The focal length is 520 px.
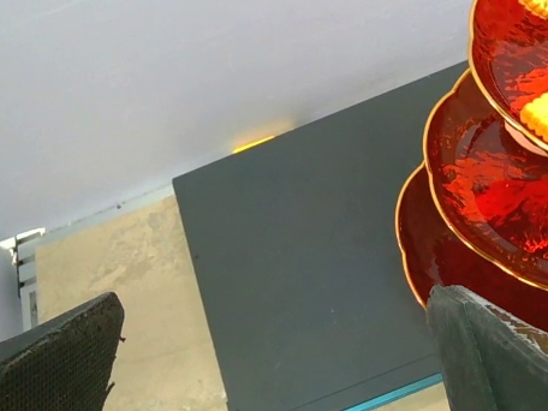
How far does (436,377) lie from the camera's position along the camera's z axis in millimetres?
410

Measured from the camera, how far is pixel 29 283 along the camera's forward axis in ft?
2.040

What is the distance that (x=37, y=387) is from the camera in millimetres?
102

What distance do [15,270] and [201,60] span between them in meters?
0.355

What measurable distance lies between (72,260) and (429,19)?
48.1cm

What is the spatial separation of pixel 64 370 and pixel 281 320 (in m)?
0.362

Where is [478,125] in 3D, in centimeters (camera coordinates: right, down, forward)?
(14.3, -5.6, 35.2)

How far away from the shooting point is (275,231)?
50.6cm

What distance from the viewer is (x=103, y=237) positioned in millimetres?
611

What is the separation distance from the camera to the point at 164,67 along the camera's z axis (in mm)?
512

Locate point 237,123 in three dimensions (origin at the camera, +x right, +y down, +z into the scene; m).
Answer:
(-0.041, -0.094, 0.601)

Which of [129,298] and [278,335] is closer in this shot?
[278,335]

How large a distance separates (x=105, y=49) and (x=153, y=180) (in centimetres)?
19.6

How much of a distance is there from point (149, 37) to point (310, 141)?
185 mm

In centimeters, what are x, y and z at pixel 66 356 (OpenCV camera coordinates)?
(-4.5, 3.3, 11.4)

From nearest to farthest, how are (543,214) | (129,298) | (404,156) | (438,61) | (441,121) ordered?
(543,214) → (441,121) → (404,156) → (129,298) → (438,61)

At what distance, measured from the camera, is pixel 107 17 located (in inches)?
17.91

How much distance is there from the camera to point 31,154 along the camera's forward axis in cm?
55.7

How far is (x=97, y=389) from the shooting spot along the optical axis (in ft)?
0.432

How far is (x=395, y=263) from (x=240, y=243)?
151 millimetres

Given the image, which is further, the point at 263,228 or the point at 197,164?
the point at 197,164

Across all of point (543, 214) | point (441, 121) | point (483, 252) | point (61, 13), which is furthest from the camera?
point (61, 13)

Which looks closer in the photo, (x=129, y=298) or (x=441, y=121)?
(x=441, y=121)
